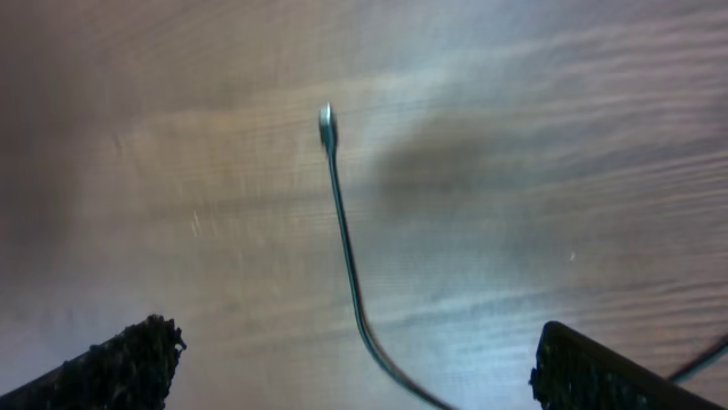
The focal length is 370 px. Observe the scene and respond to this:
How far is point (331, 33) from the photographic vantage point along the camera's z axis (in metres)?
0.248

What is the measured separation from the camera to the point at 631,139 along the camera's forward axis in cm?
22.3

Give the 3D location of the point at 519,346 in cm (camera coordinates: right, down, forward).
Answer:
(11.7, 10.6, 27.1)

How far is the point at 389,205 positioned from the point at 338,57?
0.354 ft

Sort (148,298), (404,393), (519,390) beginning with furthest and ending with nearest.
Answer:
1. (148,298)
2. (404,393)
3. (519,390)

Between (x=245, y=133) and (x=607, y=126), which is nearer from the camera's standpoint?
(x=607, y=126)

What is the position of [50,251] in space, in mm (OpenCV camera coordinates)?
(-298, 46, 352)

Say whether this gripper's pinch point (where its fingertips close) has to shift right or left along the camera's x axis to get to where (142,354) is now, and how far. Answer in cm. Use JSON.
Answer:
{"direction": "left", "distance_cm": 4.7}

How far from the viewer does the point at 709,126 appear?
0.700ft

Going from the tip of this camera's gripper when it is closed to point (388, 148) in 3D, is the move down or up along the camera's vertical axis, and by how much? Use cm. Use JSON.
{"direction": "up", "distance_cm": 7.3}

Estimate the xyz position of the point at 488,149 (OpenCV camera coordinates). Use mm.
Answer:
(84, -35, 243)

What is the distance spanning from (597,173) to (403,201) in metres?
0.125

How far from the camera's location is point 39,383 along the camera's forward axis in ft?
0.197

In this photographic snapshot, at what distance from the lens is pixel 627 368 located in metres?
0.068

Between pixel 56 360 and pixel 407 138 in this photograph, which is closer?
pixel 407 138

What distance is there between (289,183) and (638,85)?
0.234m

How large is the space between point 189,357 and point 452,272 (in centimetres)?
25.7

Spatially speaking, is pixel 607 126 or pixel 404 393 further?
pixel 404 393

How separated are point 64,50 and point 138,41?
72 mm

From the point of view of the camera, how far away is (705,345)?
242 mm

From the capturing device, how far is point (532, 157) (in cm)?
23.8

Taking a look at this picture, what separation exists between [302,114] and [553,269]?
0.206m

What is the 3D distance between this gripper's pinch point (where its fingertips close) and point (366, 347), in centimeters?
22.0

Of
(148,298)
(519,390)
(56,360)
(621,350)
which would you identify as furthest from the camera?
(56,360)

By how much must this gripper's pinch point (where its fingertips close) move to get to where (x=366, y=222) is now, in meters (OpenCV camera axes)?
(0.005, -0.021, 0.179)

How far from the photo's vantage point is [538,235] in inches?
9.80

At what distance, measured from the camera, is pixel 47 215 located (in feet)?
1.121
